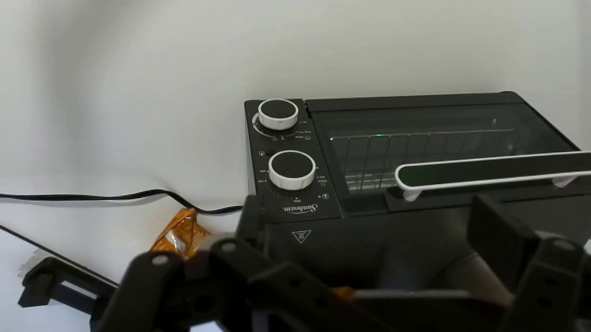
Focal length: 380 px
Where in the image do you see the oven handle, and how far from the camera (in cm)?
(502, 172), 33 centimetres
Which one is closer up, the surface at (297, 45) or the surface at (434, 231)?
The surface at (434, 231), by the look of it.
